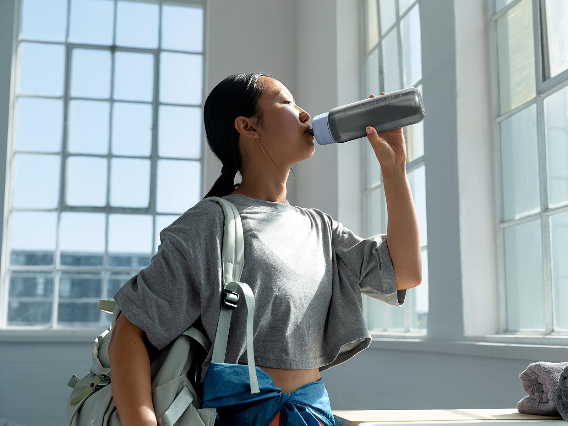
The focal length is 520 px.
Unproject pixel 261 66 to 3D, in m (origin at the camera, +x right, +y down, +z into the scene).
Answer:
(-0.16, -1.00, 3.52)

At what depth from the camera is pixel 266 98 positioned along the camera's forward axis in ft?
3.02

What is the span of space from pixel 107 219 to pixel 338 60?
1800mm

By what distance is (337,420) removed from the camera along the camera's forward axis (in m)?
0.84

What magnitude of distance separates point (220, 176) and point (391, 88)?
1725 mm

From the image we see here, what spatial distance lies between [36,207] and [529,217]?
295cm

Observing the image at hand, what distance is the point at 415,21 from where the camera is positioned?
221 cm

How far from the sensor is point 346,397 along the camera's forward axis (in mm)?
2537

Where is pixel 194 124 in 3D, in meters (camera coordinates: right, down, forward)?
(-0.63, -0.62, 3.61)

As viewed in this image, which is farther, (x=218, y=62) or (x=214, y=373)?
(x=218, y=62)

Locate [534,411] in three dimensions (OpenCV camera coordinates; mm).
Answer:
(424, 336, 872)

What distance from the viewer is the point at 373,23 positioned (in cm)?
276

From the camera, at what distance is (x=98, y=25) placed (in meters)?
3.56

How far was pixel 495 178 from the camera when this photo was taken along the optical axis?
166 centimetres

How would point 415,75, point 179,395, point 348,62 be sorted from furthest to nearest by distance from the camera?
1. point 348,62
2. point 415,75
3. point 179,395

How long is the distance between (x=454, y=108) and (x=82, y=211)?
2549 mm

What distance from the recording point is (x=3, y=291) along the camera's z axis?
3207mm

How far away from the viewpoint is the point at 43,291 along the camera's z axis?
3.28m

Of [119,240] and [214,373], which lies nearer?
[214,373]

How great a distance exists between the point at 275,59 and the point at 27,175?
1.81 metres

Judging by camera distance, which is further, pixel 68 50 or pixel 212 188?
pixel 68 50

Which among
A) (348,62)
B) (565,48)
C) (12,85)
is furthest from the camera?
(12,85)

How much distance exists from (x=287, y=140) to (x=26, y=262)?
2911 mm
